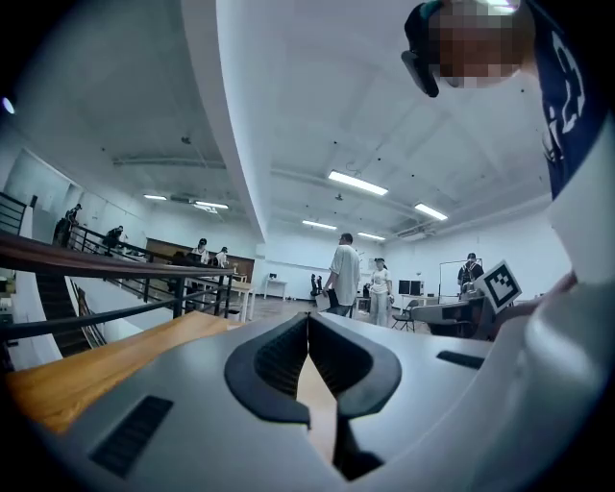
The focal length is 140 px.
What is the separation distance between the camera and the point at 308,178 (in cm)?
335.7

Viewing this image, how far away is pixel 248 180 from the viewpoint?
1.819 m

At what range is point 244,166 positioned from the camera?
5.026ft

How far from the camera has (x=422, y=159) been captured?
7.749ft

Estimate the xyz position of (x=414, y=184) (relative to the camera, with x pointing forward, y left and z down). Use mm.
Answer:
(3117, -2862, -1528)

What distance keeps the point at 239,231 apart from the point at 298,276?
2.863 m

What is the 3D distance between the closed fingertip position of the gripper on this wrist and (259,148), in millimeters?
2594

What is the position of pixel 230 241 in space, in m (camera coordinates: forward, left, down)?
(5.194, 2.846, -0.067)

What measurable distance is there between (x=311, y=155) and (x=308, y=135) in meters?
0.493

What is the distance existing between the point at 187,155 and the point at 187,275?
3588 mm

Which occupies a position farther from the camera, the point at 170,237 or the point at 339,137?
the point at 170,237

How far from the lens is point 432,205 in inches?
144.61

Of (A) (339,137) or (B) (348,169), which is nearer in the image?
(A) (339,137)

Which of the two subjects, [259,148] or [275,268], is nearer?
[259,148]

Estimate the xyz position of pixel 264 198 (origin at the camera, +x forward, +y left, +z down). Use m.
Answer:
(3.508, 1.010, -1.137)

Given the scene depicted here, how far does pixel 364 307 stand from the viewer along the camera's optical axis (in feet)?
15.768

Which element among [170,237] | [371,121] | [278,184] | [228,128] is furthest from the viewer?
[170,237]

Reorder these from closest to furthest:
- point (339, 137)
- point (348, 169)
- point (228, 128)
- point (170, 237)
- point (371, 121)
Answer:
1. point (228, 128)
2. point (371, 121)
3. point (339, 137)
4. point (348, 169)
5. point (170, 237)

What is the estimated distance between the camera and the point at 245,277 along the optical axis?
199.69 inches

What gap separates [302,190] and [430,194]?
375.3 cm

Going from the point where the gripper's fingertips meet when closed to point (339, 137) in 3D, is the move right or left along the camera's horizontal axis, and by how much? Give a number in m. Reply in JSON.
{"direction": "right", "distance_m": 0.652}

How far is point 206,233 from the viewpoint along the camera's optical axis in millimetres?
4939

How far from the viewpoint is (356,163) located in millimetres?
2930

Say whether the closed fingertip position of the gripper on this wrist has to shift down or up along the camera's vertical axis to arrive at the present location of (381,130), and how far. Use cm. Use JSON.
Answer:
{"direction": "up", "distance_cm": 208.1}

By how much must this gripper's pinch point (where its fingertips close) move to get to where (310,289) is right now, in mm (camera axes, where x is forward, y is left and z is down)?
(5403, -226, 1755)

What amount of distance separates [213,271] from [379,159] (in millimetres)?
3571

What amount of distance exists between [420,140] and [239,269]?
645.3 cm
